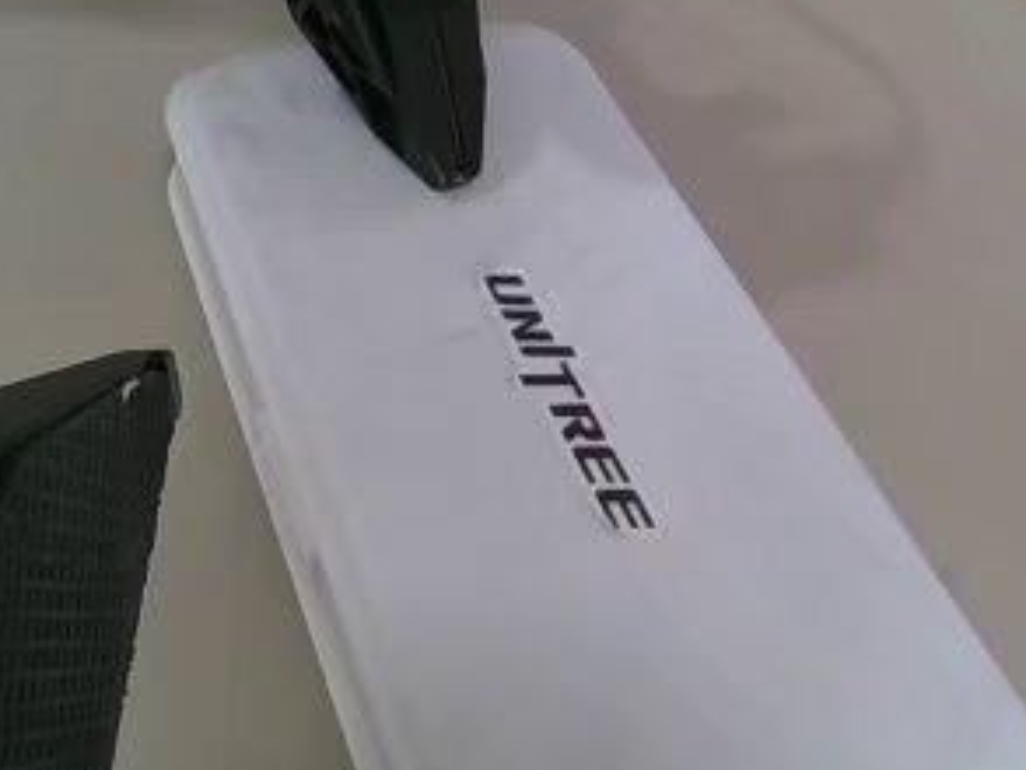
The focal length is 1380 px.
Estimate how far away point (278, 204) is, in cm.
24.6
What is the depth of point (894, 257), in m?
0.290
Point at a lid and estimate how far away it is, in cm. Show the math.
Location: (495, 498)
Opposite edges: (320, 652), (860, 466)
Apparent size = √((860 - 320)² + (652 - 466)²) = 571 px
True size ≈ 8.9 cm
Distance from the camera = focal length · true size / apparent size = 1380 · 8.9 / 571 = 21.5 cm
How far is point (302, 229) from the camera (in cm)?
24.3
